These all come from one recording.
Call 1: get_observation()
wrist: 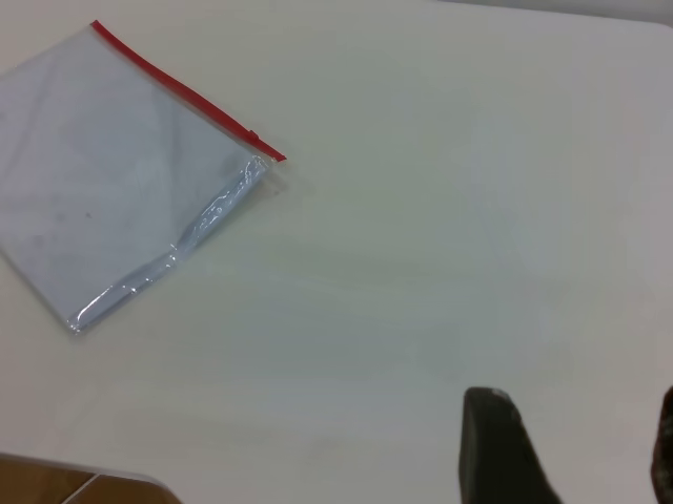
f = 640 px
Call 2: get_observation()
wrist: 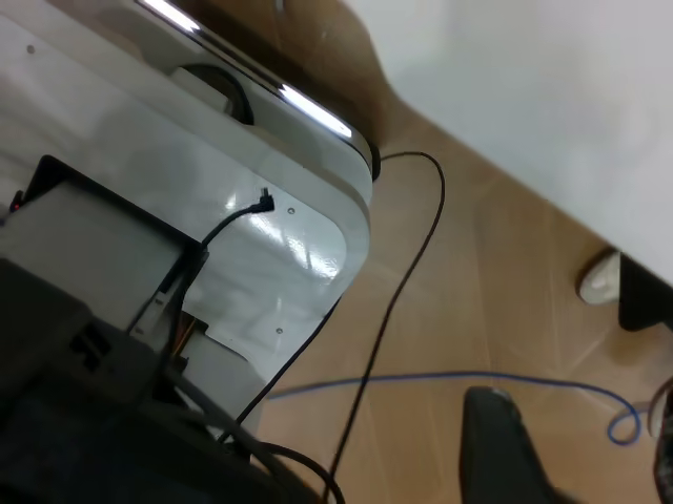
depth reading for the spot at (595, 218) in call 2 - 15.4 in
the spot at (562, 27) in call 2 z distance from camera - 13.4 in
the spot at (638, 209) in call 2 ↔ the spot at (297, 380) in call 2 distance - 12.7 in
